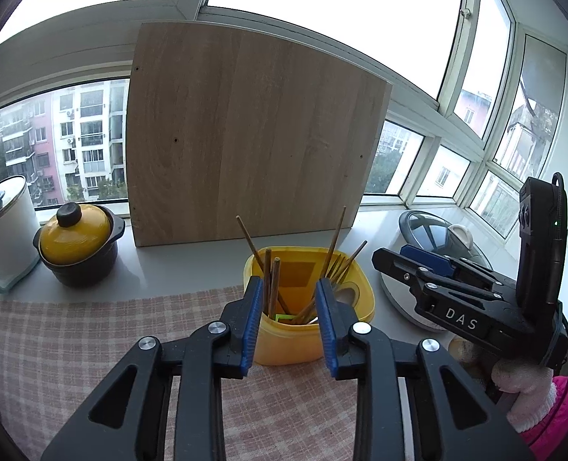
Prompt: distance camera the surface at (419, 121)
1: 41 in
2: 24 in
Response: 2

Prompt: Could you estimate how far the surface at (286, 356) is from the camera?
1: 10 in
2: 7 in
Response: 1

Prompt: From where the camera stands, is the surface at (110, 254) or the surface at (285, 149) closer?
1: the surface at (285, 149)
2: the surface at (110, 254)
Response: 2

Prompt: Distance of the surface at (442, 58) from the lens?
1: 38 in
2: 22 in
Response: 2

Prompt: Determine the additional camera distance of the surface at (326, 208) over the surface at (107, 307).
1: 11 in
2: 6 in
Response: 1

